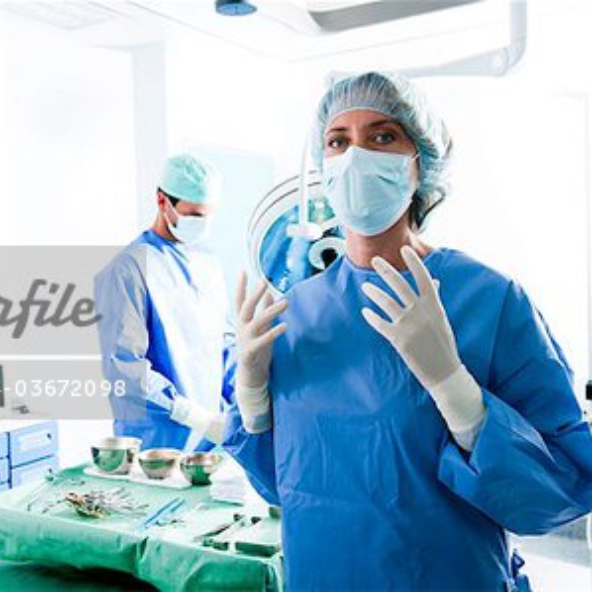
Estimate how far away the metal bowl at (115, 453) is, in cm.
239.6
